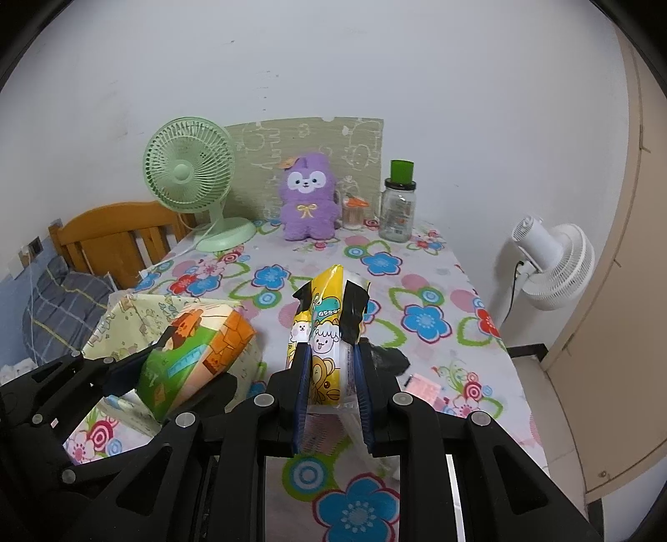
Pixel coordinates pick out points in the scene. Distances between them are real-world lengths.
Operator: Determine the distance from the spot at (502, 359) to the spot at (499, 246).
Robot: Approximately 58 cm.
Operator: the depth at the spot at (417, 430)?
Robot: Approximately 6 cm.
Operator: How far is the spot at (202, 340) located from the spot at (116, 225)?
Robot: Approximately 94 cm.
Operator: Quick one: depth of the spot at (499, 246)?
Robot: Approximately 73 cm.
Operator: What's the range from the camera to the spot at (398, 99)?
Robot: Approximately 50 cm.
